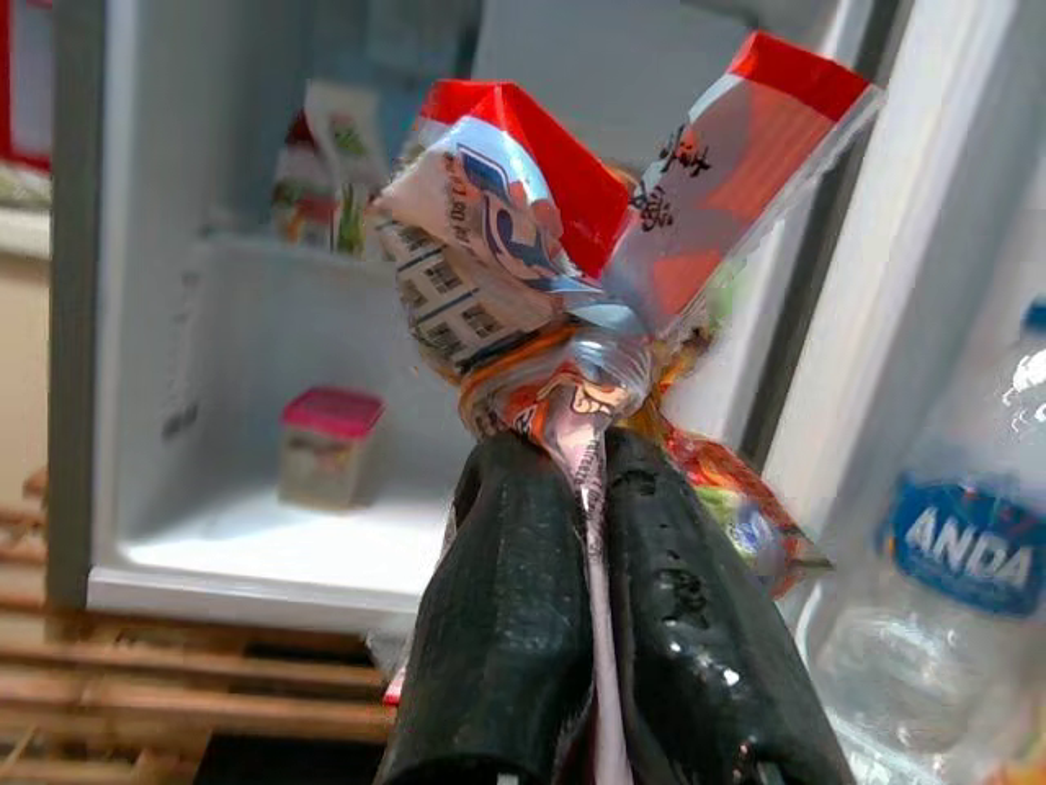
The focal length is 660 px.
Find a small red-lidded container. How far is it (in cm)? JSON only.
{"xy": [329, 424], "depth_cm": 45.3}
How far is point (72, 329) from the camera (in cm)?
32.7
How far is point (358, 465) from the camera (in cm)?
46.1
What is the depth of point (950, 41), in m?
0.266
